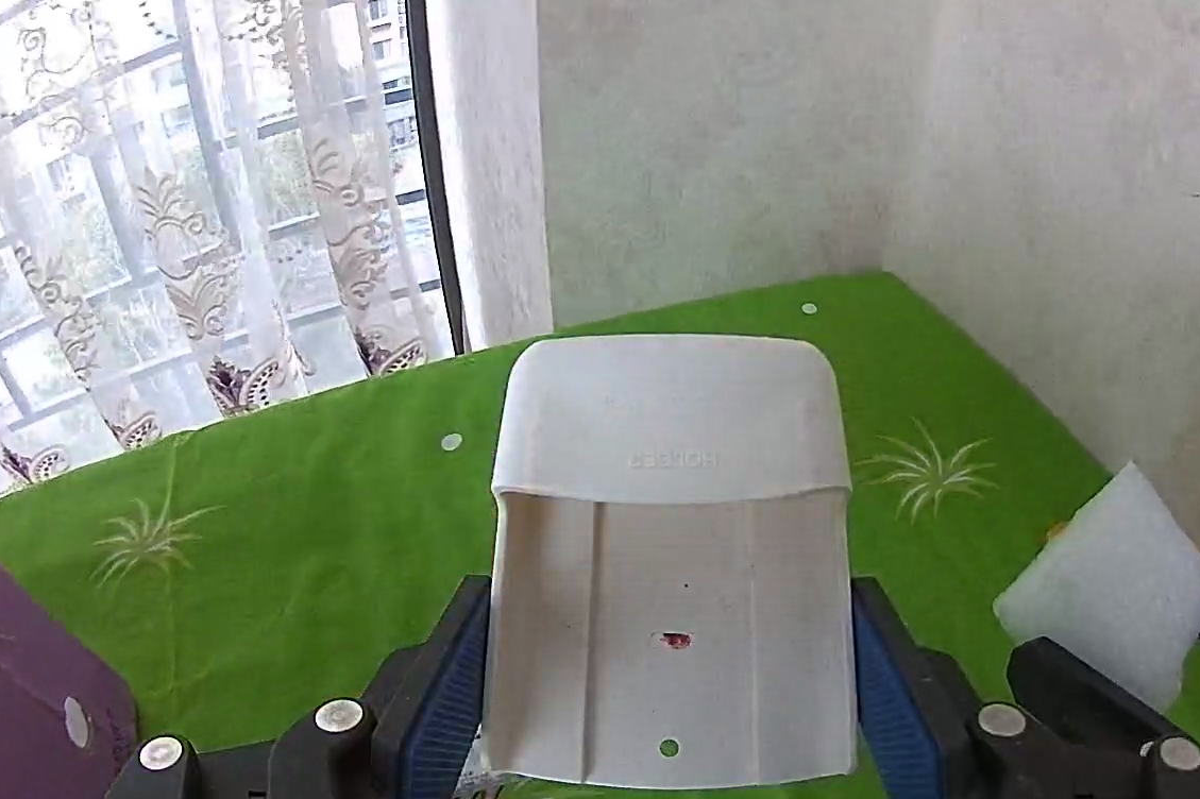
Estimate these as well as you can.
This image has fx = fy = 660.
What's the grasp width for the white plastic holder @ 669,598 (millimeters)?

Around 61 mm, I'd say.

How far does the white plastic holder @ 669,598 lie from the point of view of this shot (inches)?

Looks like 4.3 in.

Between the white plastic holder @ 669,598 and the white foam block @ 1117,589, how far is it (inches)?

Approximately 4.2 in.

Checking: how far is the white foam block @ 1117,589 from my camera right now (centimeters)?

I'd estimate 12.4 cm.

